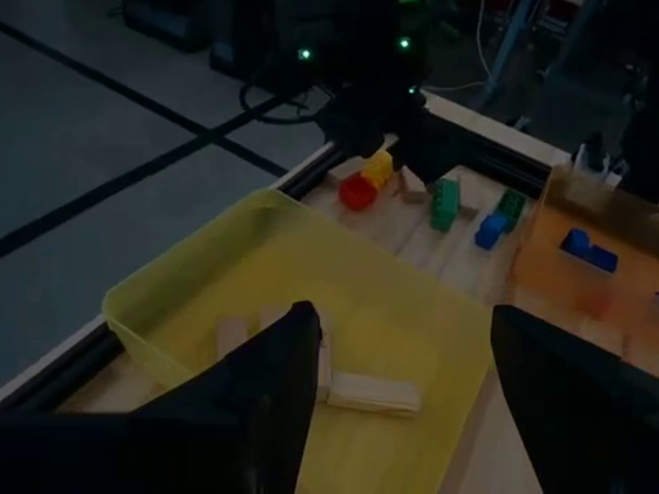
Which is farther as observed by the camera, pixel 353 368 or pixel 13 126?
pixel 13 126

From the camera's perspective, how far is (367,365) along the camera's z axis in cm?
38.2

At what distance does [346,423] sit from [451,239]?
263mm

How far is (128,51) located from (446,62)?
203.4 cm

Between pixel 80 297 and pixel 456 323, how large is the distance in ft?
4.35

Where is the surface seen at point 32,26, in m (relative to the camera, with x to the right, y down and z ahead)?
(-1.607, -1.199, 2.571)

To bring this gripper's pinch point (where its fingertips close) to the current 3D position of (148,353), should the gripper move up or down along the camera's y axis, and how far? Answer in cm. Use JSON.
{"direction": "down", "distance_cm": 5.1}

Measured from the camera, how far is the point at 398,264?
38.9 cm

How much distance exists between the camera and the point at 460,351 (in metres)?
0.40

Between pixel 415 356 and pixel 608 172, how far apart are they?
467 mm

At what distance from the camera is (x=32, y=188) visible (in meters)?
1.70

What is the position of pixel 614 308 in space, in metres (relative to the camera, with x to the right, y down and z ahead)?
(0.297, 0.064, 0.434)

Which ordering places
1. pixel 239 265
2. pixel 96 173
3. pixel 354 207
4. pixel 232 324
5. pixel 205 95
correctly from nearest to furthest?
pixel 232 324 < pixel 239 265 < pixel 354 207 < pixel 96 173 < pixel 205 95

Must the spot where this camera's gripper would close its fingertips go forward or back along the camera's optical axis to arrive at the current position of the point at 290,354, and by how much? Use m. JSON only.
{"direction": "back", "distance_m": 0.030}

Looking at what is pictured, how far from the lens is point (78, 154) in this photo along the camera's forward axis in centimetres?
186.8

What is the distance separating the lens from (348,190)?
1.722ft

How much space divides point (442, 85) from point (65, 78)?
2.09 m

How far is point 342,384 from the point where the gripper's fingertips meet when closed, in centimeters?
25.7

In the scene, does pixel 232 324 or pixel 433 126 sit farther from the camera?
pixel 433 126

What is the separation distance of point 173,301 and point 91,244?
133.3cm

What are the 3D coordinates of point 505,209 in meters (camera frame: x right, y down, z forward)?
(0.221, -0.047, 0.538)

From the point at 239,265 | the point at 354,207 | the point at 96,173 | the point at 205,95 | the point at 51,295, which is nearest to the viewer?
the point at 239,265

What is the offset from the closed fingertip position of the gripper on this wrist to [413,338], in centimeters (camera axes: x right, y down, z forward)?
(5.9, 6.6, 30.2)

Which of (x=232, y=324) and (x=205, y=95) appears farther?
(x=205, y=95)

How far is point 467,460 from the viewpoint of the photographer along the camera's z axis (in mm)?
335

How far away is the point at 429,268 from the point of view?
18.84 inches

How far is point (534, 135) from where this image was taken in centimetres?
247.4
